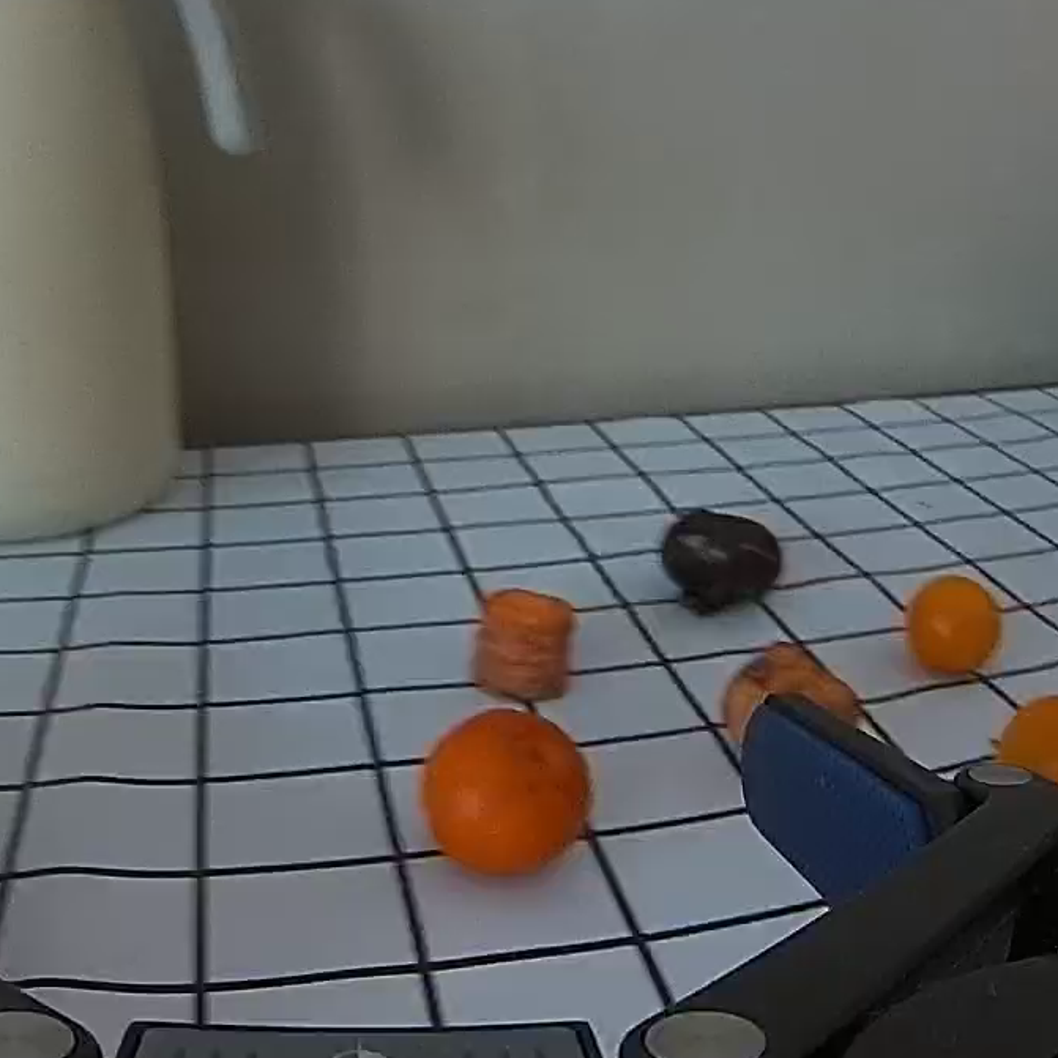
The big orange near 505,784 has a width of 0.039 m.
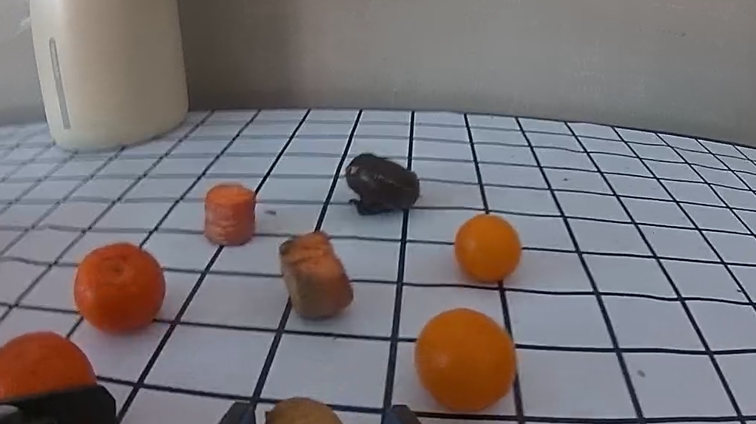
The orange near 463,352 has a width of 0.036 m.
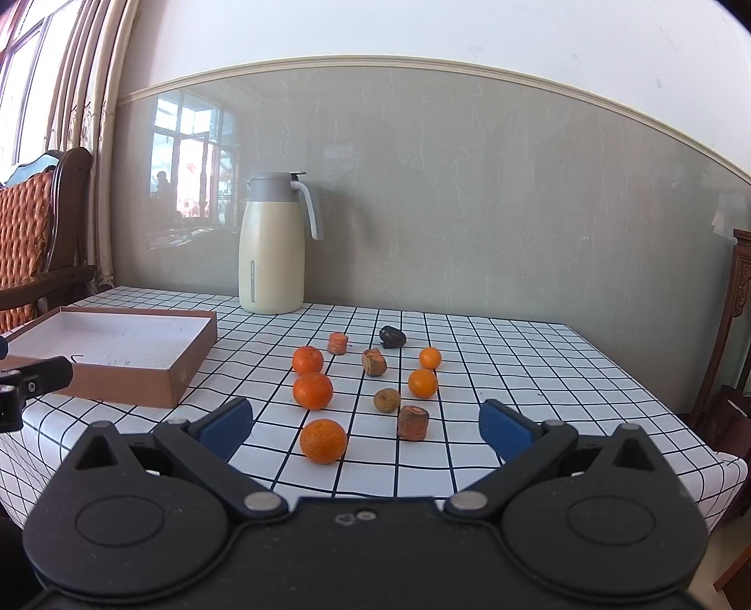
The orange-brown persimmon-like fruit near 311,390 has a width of 0.042 m.
